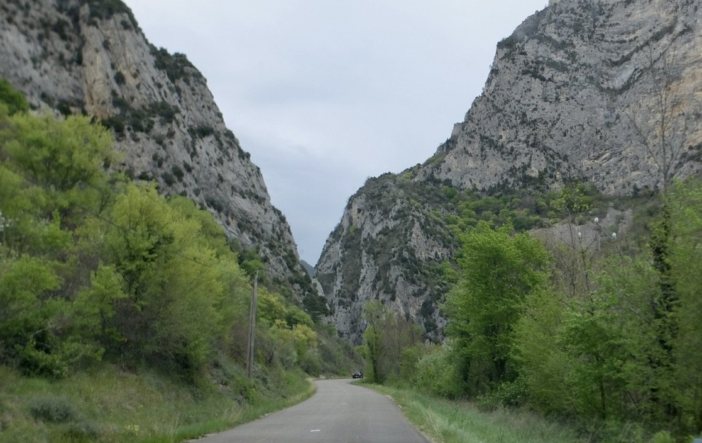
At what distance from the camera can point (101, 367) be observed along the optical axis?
1911cm

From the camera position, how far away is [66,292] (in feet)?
67.3

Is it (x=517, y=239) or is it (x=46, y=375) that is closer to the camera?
(x=46, y=375)

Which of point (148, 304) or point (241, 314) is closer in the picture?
point (148, 304)

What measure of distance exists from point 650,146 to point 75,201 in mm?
24676

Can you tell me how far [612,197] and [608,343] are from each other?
231 feet

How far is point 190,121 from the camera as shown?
262 feet

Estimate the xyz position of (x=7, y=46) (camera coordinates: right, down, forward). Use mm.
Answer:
(-32255, -16452, 49719)

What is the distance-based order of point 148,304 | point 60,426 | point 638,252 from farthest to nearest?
point 148,304 > point 638,252 > point 60,426

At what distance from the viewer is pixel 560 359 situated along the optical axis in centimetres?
1752

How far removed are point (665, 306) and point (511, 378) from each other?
49.7ft

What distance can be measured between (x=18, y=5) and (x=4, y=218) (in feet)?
152

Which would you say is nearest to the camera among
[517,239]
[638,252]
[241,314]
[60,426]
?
[60,426]

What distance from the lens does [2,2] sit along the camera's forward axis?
5297 cm

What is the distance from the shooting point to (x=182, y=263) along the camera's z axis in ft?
72.0

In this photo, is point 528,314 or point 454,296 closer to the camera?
point 528,314

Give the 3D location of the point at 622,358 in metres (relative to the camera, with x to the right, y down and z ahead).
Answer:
(7.76, 3.91, 15.12)

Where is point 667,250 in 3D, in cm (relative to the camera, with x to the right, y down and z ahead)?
(779, 70, 1302)

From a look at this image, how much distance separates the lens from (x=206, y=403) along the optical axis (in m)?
22.4

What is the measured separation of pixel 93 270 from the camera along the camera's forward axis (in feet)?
69.9

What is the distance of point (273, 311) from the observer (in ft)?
204

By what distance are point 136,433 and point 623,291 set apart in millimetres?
12932

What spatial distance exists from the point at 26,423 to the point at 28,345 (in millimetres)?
5452
